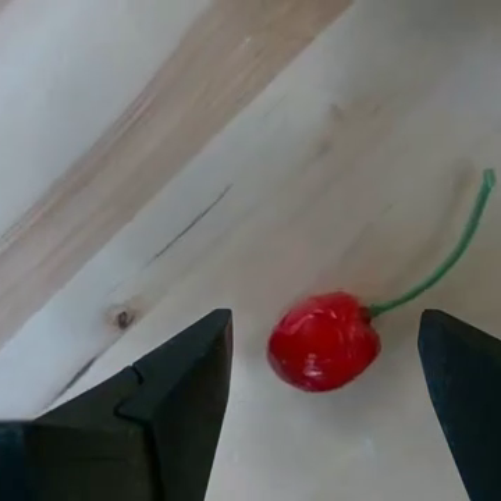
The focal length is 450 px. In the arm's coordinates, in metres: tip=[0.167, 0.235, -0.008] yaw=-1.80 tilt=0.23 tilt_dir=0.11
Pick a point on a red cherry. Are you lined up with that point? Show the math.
Red cherry: at (323, 341)
Going straight down, the gripper lands at: (335, 333)
Error right in the image ≈ -0.002 m
Error up in the image ≈ 0.001 m
Image right, in the arm's axes = (cos(yaw), sin(yaw)) = (cos(-1.80), sin(-1.80)) = (-0.227, -0.974)
Image up, in the arm's axes = (-sin(yaw), cos(yaw)) = (0.974, -0.227)
Move = error right · image right + error up · image up = -0.002 · (-0.227, -0.974) + 0.001 · (0.974, -0.227) = (0.001, 0.002) m
Target = tip + move = (0.167, 0.235) + (0.001, 0.002) = (0.168, 0.237) m
Length of the move = √(0.001² + 0.002²) = 0.002 m
Lined up (within 0.02 m)? 0.002 < 0.02, so yes
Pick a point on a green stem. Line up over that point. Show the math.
Green stem: at (450, 262)
Going straight down, the gripper lands at: (335, 333)
Error right in the image ≈ 0.029 m
Error up in the image ≈ 0.016 m
Image right, in the arm's axes = (cos(yaw), sin(yaw)) = (cos(-1.80), sin(-1.80)) = (-0.227, -0.974)
Image up, in the arm's axes = (-sin(yaw), cos(yaw)) = (0.974, -0.227)
Move = error right · image right + error up · image up = 0.029 · (-0.227, -0.974) + 0.016 · (0.974, -0.227) = (0.009, -0.032) m
Target = tip + move = (0.167, 0.235) + (0.009, -0.032) = (0.176, 0.203) m
Length of the move = √(0.009² + (-0.032)²) = 0.033 m
Lined up before the move (within 0.02 m)? 0.033 ≥ 0.02, so no
